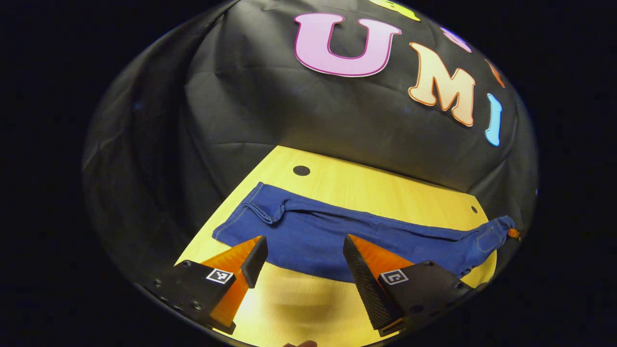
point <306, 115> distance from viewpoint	48 cm
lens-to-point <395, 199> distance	44 cm
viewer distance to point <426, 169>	47 cm
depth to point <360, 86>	37 cm
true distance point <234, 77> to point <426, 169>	82 cm
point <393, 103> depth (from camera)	37 cm
